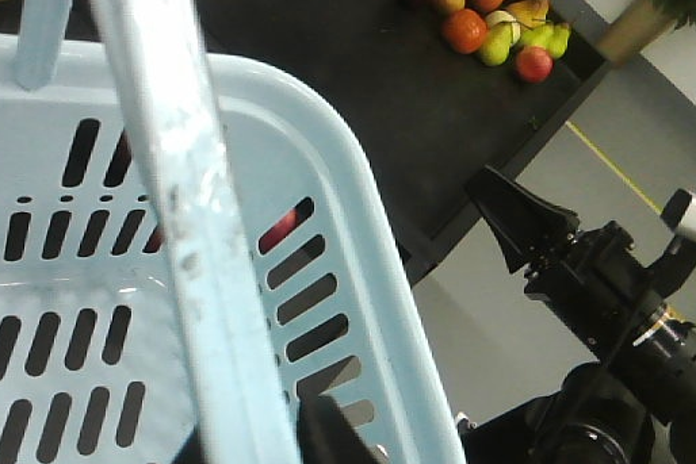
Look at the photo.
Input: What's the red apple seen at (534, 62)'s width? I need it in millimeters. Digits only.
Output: 73
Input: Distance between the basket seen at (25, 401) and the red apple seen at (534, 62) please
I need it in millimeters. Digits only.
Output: 1345
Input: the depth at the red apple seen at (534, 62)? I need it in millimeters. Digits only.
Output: 1369
